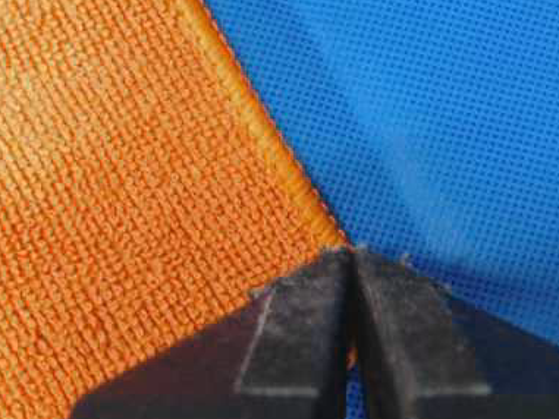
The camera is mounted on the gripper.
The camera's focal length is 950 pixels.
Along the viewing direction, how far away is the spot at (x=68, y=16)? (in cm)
Depth: 15.7 centimetres.
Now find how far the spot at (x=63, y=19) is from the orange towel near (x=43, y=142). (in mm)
My estimate is 21 millimetres.
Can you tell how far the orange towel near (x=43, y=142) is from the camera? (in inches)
That's 6.0 inches.
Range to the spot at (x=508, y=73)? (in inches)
The spot at (x=508, y=73) sits about 5.7 inches away.
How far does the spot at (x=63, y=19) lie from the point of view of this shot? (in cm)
The depth is 15.7 centimetres.
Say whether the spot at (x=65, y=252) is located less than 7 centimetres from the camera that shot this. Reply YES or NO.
NO
